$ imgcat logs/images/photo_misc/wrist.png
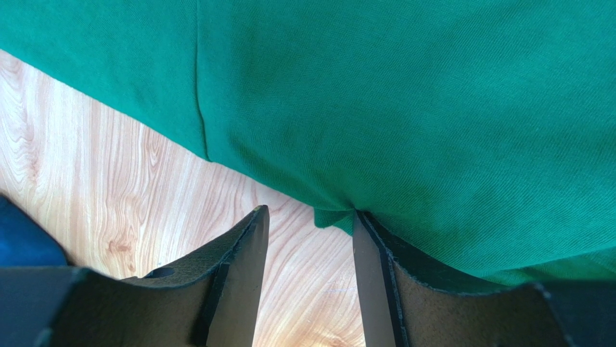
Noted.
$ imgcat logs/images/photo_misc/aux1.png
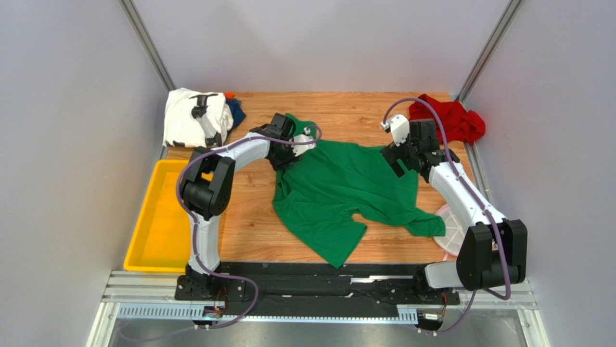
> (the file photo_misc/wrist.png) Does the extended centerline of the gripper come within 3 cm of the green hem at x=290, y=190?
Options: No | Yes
Yes
